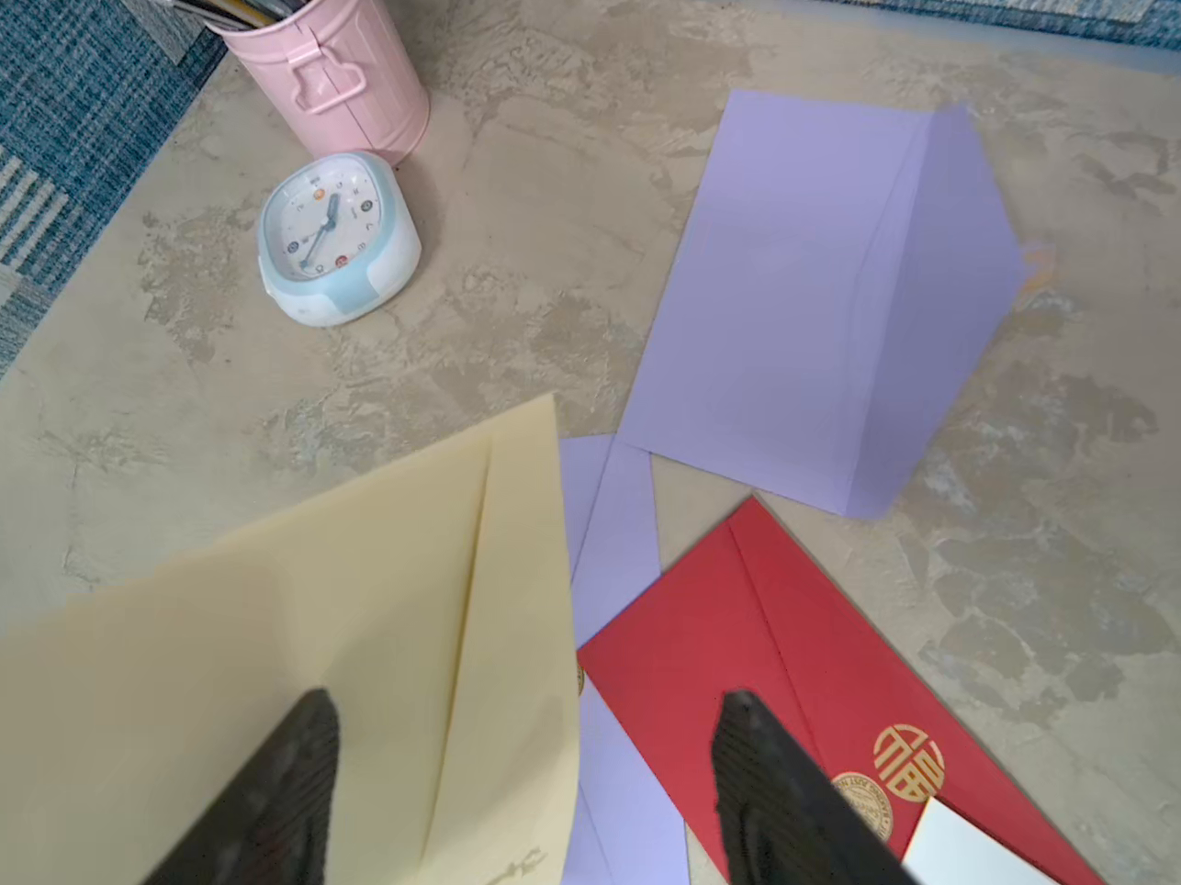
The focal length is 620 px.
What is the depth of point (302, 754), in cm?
8.2
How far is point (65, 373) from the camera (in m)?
0.433
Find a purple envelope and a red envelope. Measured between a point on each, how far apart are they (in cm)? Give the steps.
Purple envelope: at (851, 270), depth ≈ 32.7 cm
Red envelope: at (741, 621), depth ≈ 28.2 cm
Gap across the image ≈ 17.4 cm
Depth gap = 32.7 - 28.2 = 4.5 cm
Straight-line distance = sqrt(gap across the image^2 + depth gap^2) = sqrt(17.4^2 + 4.5^2) = 18.0 cm
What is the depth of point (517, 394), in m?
0.349
